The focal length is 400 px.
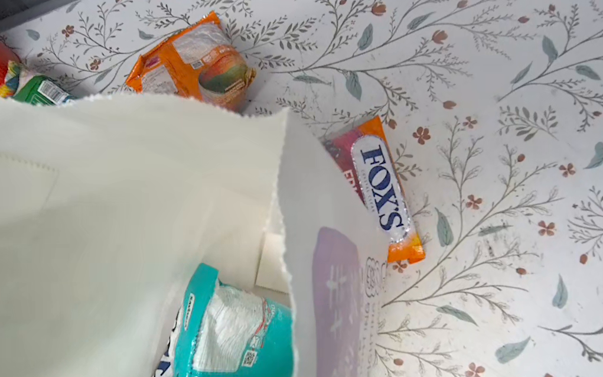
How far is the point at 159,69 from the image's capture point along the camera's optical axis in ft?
1.474

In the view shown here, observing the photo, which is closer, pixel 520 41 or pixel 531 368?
pixel 531 368

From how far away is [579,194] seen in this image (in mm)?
354

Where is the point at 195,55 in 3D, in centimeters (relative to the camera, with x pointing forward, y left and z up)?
(44.5, 11.5, 13.2)

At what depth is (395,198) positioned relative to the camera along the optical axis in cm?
36.3

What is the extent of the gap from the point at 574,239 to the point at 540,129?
0.100 m

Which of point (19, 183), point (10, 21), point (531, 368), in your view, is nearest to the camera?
point (19, 183)

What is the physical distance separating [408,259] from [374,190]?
0.219ft

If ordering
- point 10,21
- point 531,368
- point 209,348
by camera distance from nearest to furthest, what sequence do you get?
point 209,348 → point 531,368 → point 10,21

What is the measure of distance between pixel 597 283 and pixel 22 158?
1.324 ft

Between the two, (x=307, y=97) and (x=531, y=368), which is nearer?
(x=531, y=368)

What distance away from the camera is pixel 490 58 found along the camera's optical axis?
414mm

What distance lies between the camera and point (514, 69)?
0.405 metres

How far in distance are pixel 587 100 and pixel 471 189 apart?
0.130 m

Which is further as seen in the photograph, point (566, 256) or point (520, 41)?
point (520, 41)

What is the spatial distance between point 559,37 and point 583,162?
0.404 ft

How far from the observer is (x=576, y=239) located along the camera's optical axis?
34.2 cm

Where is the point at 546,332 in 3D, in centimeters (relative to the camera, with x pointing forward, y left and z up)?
(32.3, -20.3, -11.3)

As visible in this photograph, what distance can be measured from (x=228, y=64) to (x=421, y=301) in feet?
0.962

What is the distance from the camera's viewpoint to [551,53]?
402 millimetres

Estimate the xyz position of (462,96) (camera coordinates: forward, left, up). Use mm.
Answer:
(407, -158, 84)

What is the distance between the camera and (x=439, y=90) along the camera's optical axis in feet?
1.360

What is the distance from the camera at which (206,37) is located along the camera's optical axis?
1.500 feet
